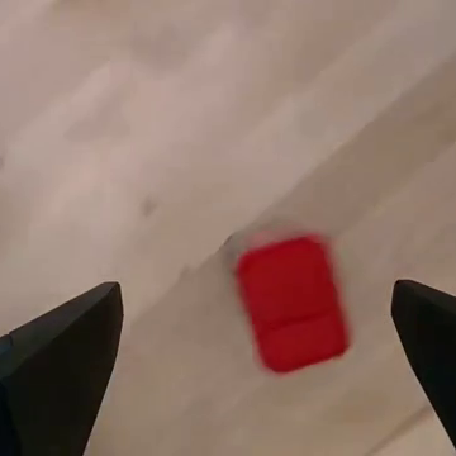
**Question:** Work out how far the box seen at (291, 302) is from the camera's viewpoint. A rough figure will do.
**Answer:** 0.20m

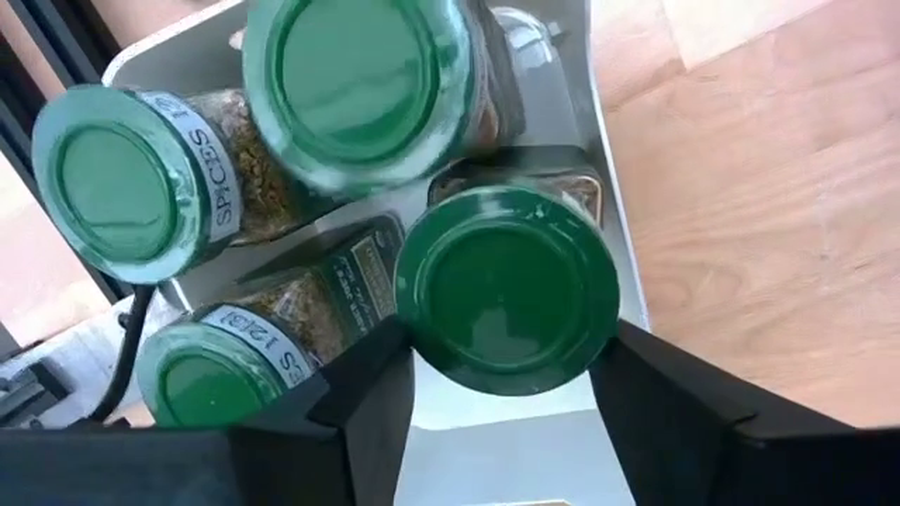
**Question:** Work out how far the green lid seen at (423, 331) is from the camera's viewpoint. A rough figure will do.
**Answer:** 0.09m

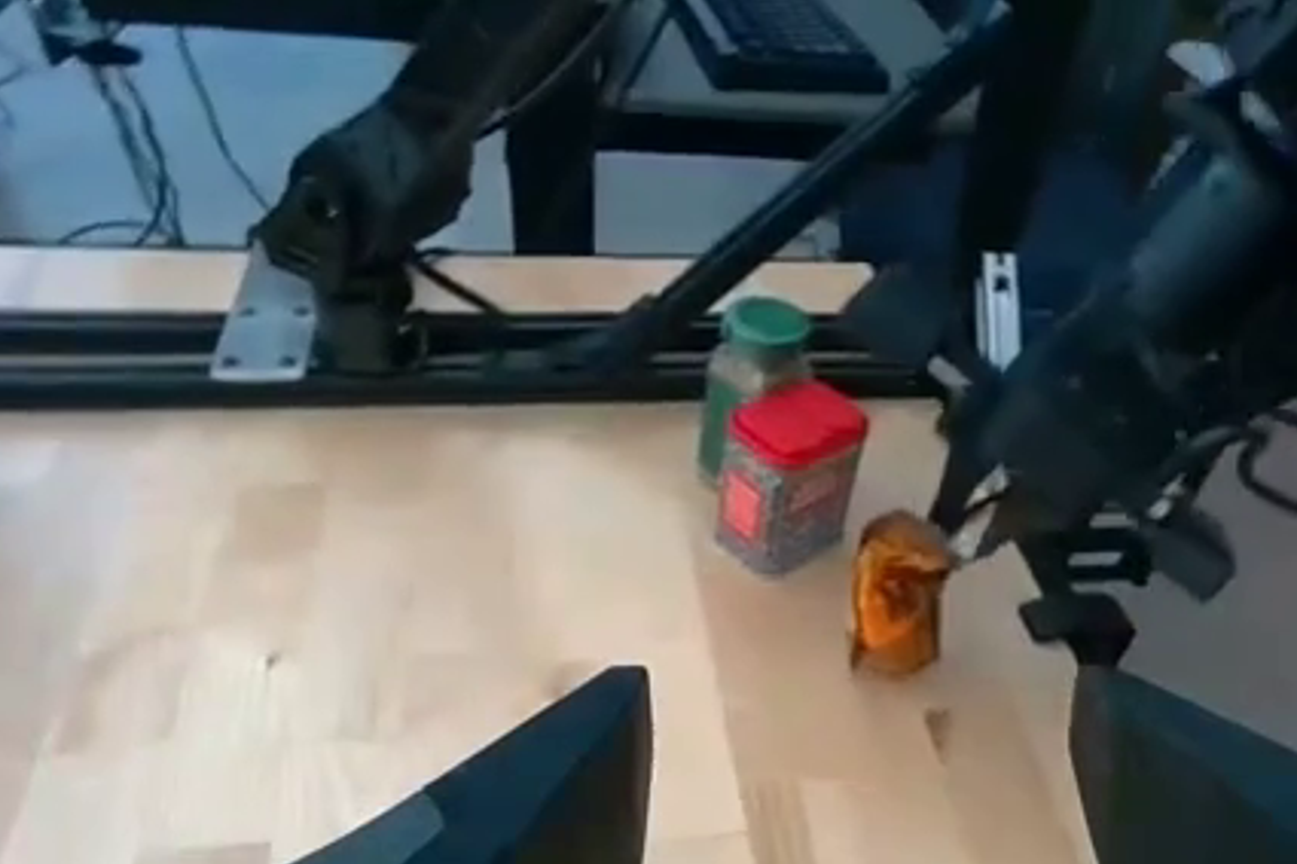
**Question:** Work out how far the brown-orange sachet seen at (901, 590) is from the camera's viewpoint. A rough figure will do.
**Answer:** 0.45m

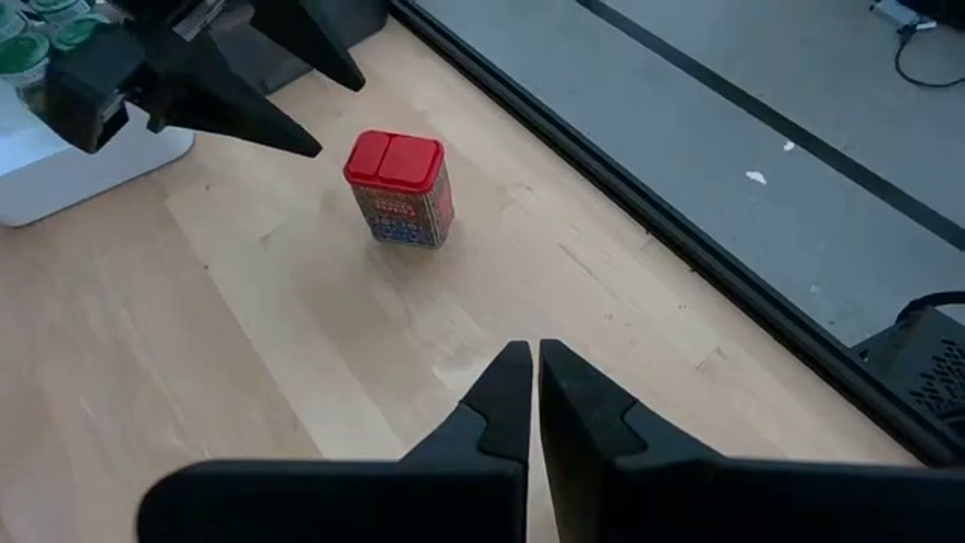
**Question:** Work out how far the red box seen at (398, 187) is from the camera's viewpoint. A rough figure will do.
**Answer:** 0.33m

